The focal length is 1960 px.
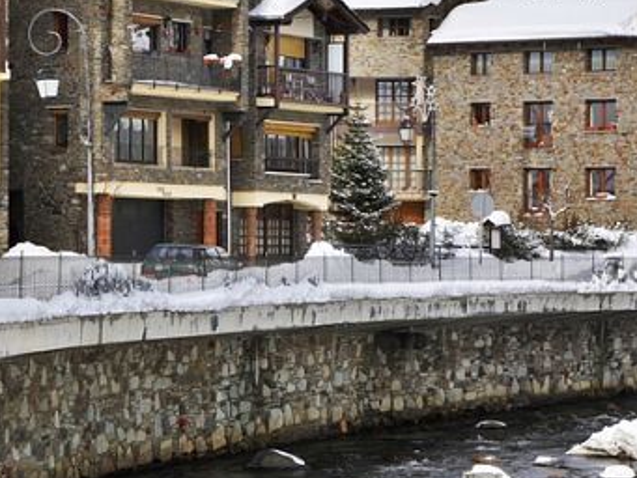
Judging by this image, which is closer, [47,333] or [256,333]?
[47,333]

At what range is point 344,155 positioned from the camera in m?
67.0

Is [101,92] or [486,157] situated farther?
[486,157]

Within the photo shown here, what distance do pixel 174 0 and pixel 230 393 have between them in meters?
21.7

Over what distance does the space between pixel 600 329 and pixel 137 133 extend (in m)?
14.6

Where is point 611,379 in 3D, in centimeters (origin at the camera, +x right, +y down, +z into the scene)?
(821, 396, 5561)

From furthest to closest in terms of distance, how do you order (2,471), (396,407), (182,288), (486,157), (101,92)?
(486,157), (101,92), (396,407), (182,288), (2,471)

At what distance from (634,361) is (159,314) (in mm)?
24791

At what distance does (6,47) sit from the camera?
52862mm

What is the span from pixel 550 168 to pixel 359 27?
13439 mm

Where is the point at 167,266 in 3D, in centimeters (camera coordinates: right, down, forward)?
(-283, 51, 3654)

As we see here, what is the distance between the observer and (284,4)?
210ft

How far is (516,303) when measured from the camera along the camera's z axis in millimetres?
48511

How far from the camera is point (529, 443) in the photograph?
139 ft

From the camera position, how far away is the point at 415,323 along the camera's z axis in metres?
45.9

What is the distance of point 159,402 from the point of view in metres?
37.2

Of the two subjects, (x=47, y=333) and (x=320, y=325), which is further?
(x=320, y=325)

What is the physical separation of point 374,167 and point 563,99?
1438 cm

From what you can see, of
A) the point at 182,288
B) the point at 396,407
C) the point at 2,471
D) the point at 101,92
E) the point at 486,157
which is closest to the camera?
the point at 2,471

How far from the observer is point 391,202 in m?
68.3

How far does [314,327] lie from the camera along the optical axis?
42109 mm

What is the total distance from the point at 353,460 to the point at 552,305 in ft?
43.3

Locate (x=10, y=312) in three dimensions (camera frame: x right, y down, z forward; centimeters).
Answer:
(-475, 114, 2998)
